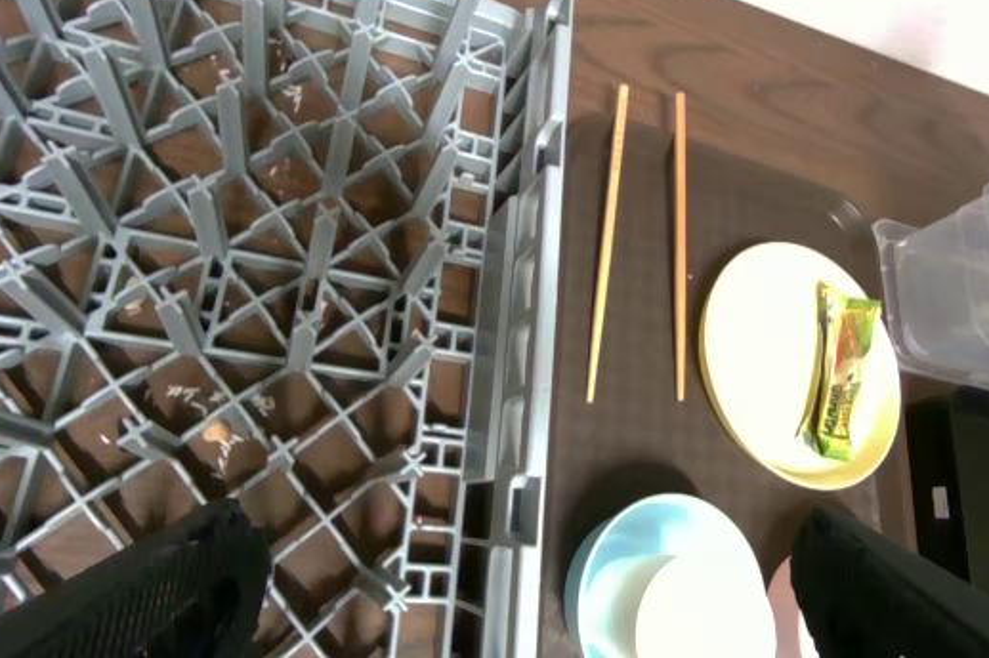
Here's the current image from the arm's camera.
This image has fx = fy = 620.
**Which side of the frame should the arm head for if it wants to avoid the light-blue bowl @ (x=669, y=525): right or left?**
Left

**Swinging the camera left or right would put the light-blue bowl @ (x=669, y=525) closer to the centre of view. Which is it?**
Right

